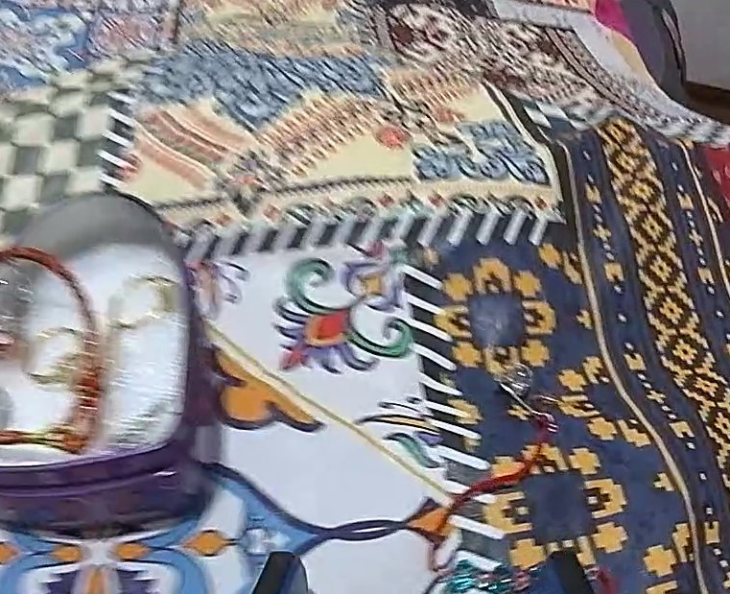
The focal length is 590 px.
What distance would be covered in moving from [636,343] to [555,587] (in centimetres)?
13.2

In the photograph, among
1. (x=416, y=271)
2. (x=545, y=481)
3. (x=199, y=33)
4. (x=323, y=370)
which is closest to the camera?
(x=545, y=481)

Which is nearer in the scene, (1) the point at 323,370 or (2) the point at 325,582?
(2) the point at 325,582

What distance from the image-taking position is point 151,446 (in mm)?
126

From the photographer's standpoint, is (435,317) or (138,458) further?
(435,317)

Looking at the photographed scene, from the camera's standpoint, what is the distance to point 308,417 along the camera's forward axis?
0.547 feet

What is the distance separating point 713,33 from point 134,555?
6.546 ft

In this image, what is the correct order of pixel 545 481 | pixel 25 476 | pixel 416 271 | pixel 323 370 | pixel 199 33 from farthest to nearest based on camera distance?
pixel 199 33, pixel 416 271, pixel 323 370, pixel 545 481, pixel 25 476

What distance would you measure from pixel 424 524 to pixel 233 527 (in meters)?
0.051

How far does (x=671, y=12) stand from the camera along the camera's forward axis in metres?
1.305

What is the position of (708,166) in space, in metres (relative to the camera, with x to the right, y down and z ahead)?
(0.163, -0.072, 0.249)

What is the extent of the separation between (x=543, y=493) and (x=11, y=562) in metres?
0.151

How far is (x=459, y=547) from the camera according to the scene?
0.142 meters

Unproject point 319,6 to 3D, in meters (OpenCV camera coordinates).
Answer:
(-0.049, -0.287, 0.528)

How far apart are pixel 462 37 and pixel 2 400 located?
0.513 meters

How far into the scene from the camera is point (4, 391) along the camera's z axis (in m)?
0.141

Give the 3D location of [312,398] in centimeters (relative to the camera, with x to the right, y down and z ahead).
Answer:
(-1.6, 3.0, 17.2)

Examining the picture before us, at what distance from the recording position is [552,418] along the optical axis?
0.175 m

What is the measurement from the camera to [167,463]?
0.128m

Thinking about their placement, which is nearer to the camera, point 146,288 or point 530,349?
point 146,288

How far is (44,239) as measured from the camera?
0.550 feet

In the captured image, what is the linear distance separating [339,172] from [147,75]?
12.6 centimetres

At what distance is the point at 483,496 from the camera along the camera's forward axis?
15.2 centimetres
